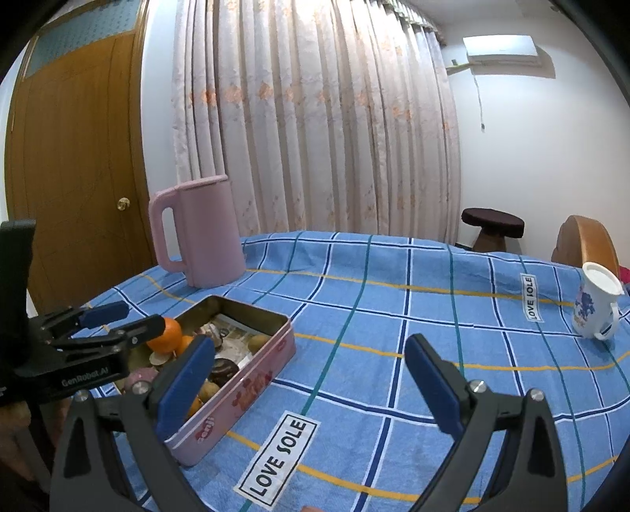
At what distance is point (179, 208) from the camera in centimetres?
40.3

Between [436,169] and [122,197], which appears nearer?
[122,197]

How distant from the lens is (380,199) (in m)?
1.51

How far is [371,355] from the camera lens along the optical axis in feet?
0.86

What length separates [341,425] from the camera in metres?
0.18

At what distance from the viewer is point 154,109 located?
0.74 meters

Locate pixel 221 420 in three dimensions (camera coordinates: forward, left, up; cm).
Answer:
(17.6, 7.7, -13.6)

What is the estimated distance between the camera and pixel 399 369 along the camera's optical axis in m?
0.23

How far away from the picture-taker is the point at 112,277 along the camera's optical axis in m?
0.85

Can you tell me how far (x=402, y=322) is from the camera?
307mm

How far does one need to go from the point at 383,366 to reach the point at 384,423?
73 millimetres

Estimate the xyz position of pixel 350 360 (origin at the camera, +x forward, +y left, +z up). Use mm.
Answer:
(259, -49, -104)

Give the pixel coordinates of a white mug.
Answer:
[597, 305]

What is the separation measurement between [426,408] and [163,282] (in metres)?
0.53

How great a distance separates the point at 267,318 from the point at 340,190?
1207 mm

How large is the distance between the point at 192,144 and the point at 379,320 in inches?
38.41

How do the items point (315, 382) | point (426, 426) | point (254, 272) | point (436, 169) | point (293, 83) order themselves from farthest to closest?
point (436, 169)
point (293, 83)
point (254, 272)
point (315, 382)
point (426, 426)

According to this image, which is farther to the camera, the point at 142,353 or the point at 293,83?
the point at 293,83
